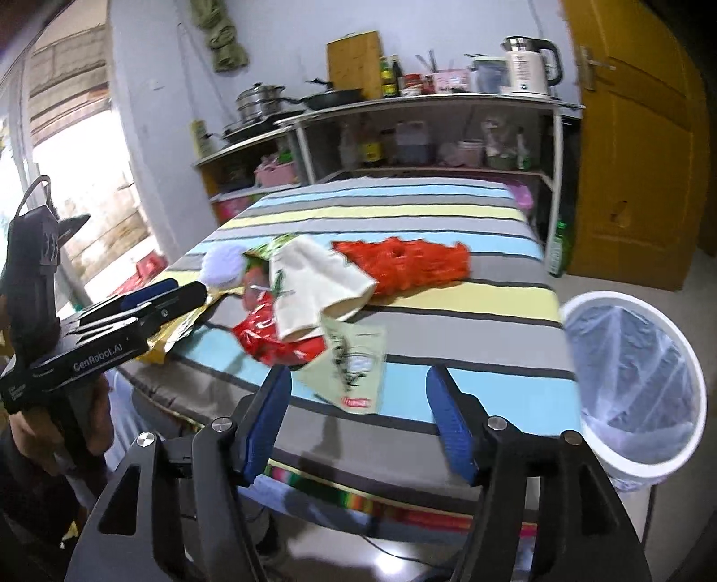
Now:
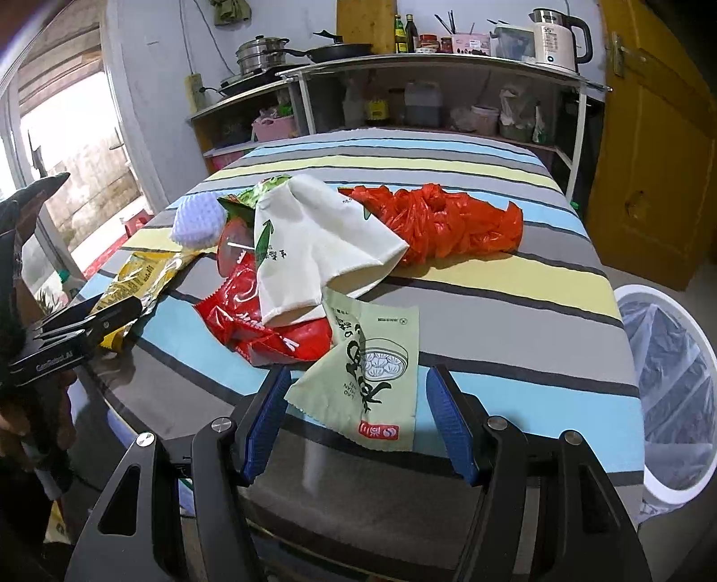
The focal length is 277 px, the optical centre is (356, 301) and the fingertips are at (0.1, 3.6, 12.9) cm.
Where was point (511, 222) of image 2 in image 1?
[458, 257]
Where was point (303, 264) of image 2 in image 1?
[305, 299]
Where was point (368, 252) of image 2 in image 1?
[348, 289]
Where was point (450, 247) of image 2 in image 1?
[410, 281]
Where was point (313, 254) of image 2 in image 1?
[312, 292]
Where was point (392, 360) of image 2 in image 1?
[367, 360]
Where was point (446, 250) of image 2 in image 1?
[407, 284]
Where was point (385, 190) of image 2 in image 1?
[362, 243]
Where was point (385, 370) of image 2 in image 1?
[362, 366]
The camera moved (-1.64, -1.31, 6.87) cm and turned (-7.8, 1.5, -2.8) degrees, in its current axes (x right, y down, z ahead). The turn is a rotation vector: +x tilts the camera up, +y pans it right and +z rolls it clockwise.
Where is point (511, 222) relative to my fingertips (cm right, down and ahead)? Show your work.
In image 1: (458, 257)
Lens distortion: too large to triangulate
Depth by eye ≈ 15.9 cm
Right of the camera ≈ 10.4 cm
Down from the camera ≈ -5.3 cm
Offset = (right, down, depth) − fingertips = (10.4, -5.3, 15.9) − (0.1, 3.6, 12.9) = (10.3, -8.9, 3.0) cm
Would the fingertips close on that exact spot? no
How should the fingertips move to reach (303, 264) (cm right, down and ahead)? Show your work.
In image 1: (305, 299)
Lens distortion: small
Corrected for the turn = (305, 299) rotated by (7.8, -1.5, 2.8) degrees = (298, 258)
Shift in y = 258 − 264 = -6 px, too small to triangulate
Depth by eye ≈ 15.5 cm
Right of the camera = (x − centre x) × depth / focal length = (303 − 356) × 15.5 / 277 = -3.0 cm
Down from the camera = (y − centre y) × depth / focal length = (264 − 301) × 15.5 / 277 = -2.1 cm
Offset = (right, down, depth) − fingertips = (-3.0, -2.1, 15.5) − (0.1, 3.6, 12.9) = (-3.1, -5.7, 2.6) cm
Would the fingertips close on that exact spot? no
